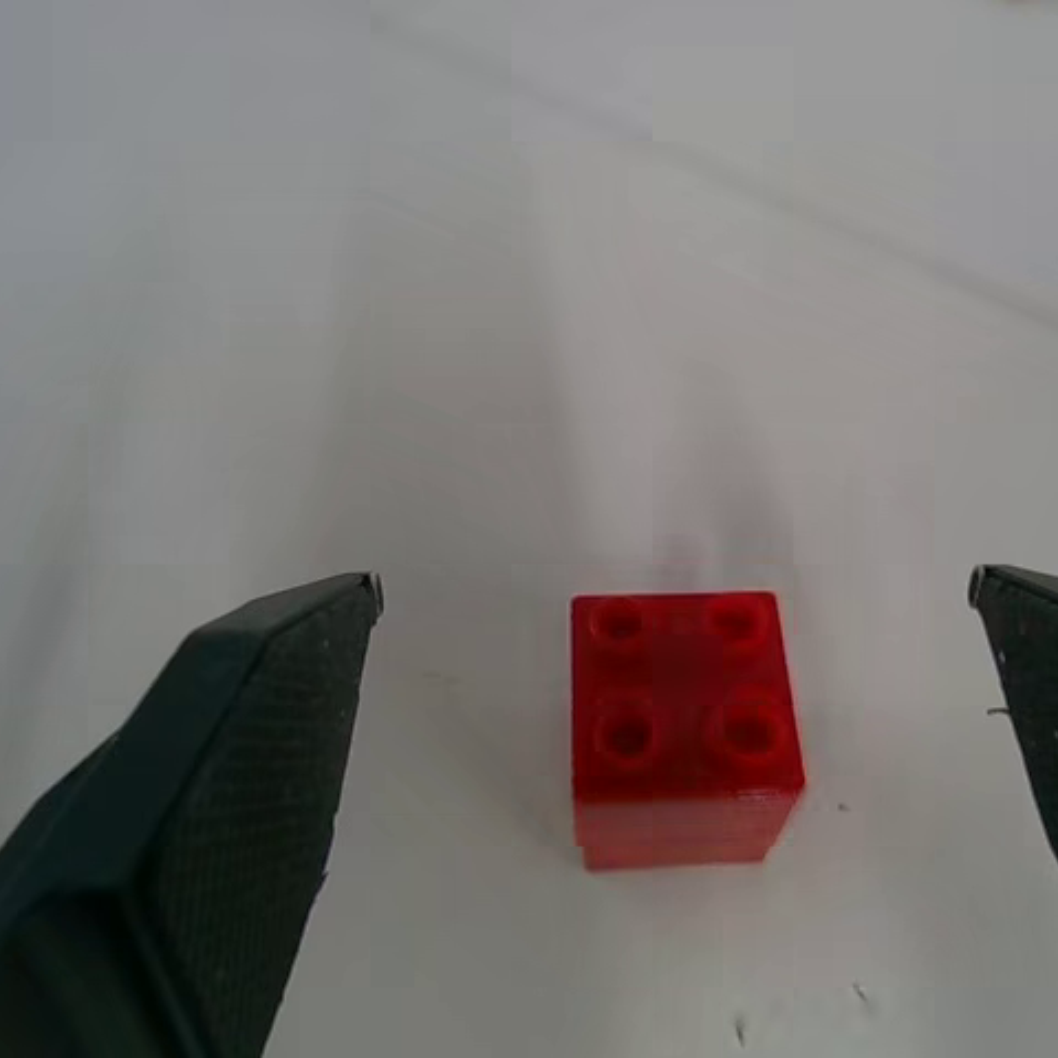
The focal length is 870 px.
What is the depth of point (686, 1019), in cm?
12.6
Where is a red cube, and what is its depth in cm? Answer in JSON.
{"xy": [679, 724], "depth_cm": 11.6}
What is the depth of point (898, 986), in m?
0.127
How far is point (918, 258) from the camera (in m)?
0.224
